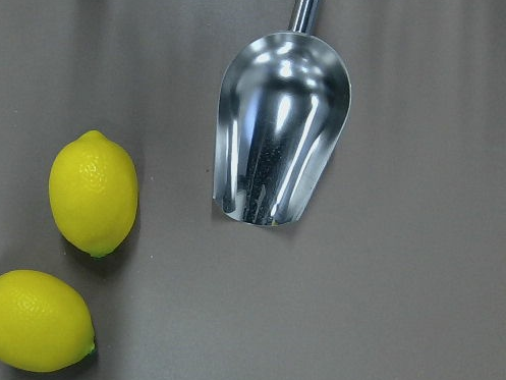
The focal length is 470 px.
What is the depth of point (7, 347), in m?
0.327
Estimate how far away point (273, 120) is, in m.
0.357
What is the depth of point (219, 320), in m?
0.381
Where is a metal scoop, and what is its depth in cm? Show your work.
Location: (286, 88)
Edges: (224, 77), (349, 91)
Span in the image = √((349 - 224)² + (91 - 77)²) = 126 px
True span ≈ 9.3 cm
Depth = focal length × true span / span in the image = 470 × 9.3 / 126 = 34.7 cm
